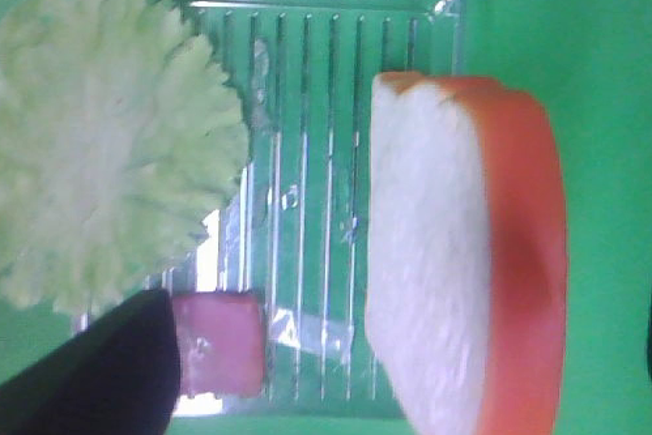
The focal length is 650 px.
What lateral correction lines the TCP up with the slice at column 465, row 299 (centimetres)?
Right by 1.6 centimetres
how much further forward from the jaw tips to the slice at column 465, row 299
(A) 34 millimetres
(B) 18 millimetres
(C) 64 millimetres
(A) 34 millimetres
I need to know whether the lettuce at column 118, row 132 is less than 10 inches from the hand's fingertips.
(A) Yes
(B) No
(A) Yes
